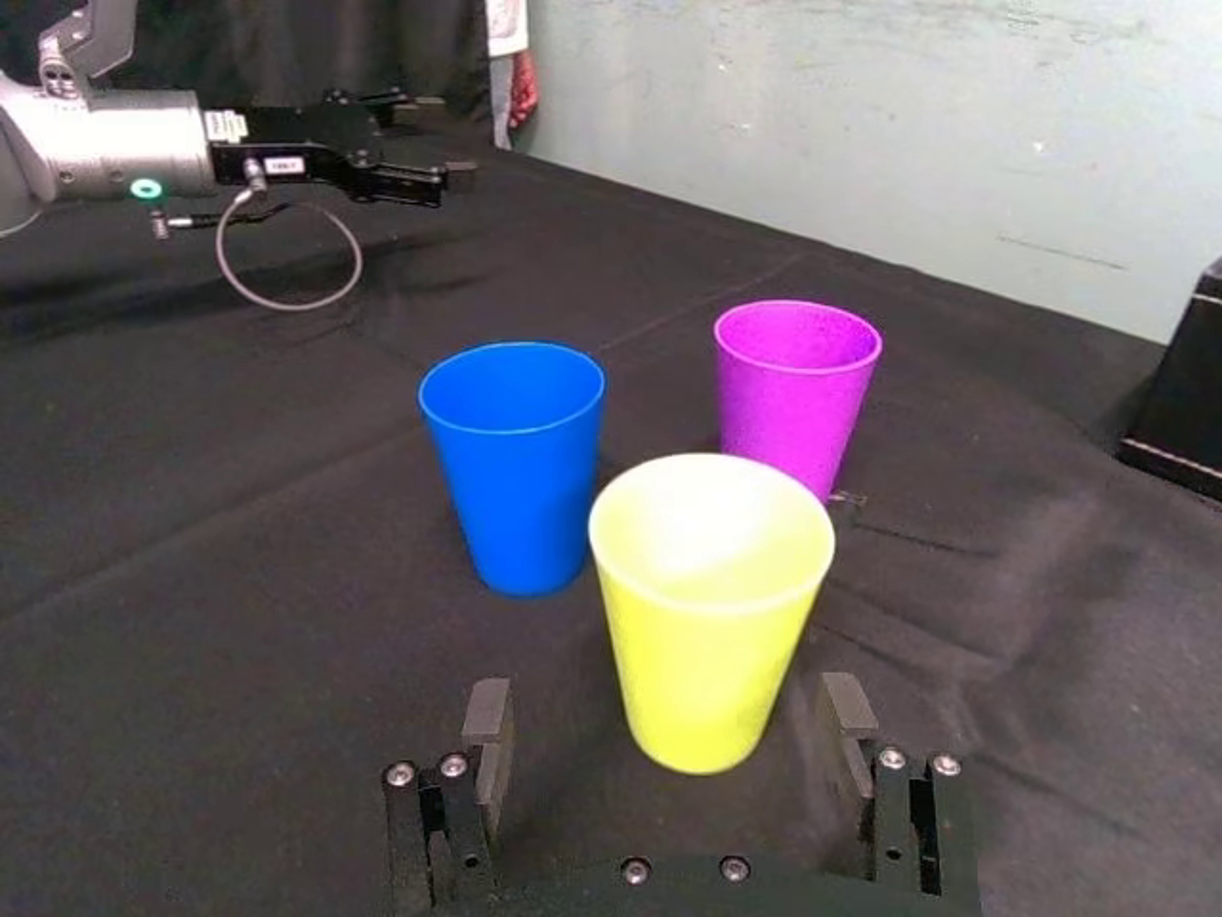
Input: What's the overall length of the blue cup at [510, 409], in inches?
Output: About 3.8 in, I think.
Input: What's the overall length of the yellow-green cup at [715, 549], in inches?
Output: About 3.6 in, I think.
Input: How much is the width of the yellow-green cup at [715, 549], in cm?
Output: Close to 5.4 cm.
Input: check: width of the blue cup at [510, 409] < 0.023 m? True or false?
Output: false
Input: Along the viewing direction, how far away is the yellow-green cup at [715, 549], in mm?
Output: Approximately 234 mm.
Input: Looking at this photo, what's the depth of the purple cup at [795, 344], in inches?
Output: Roughly 12.9 in from the viewpoint.
